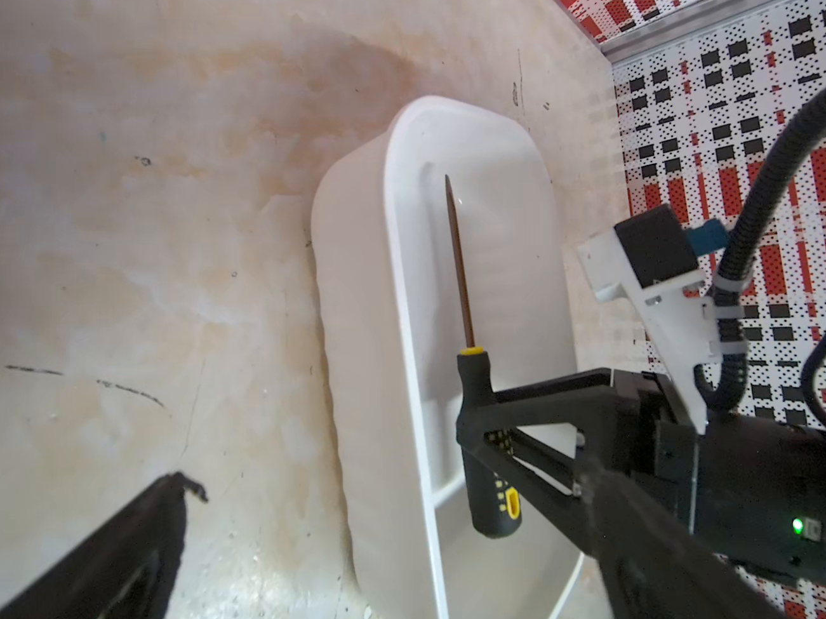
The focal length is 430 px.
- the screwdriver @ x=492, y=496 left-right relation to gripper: Right
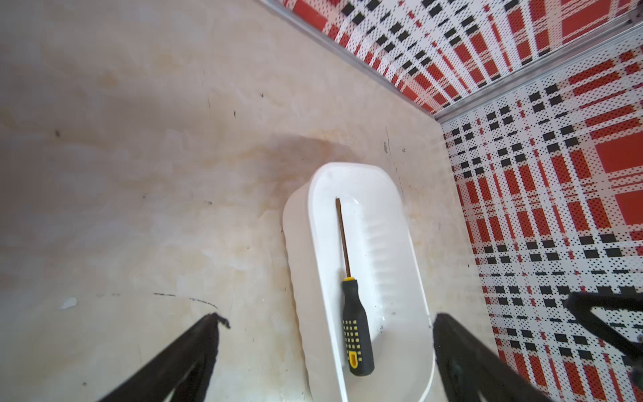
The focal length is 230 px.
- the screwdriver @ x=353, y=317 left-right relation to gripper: Right
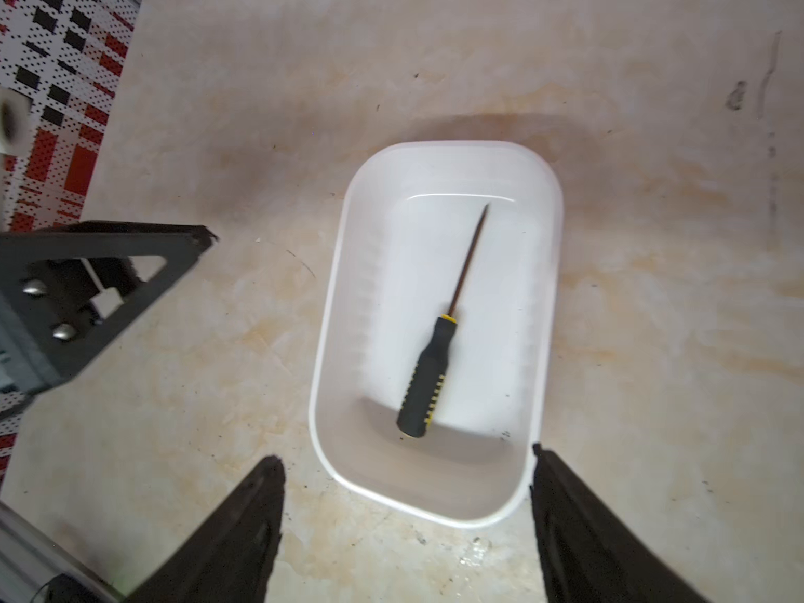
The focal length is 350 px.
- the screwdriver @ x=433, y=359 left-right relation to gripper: Right
